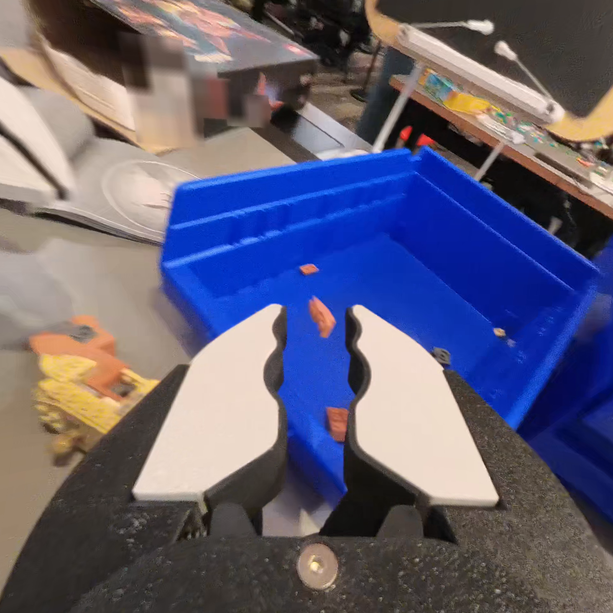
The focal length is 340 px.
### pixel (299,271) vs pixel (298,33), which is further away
Pixel (298,33)

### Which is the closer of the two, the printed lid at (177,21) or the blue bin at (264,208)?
The blue bin

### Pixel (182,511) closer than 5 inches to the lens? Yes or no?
Yes

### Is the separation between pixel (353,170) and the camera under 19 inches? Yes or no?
Yes

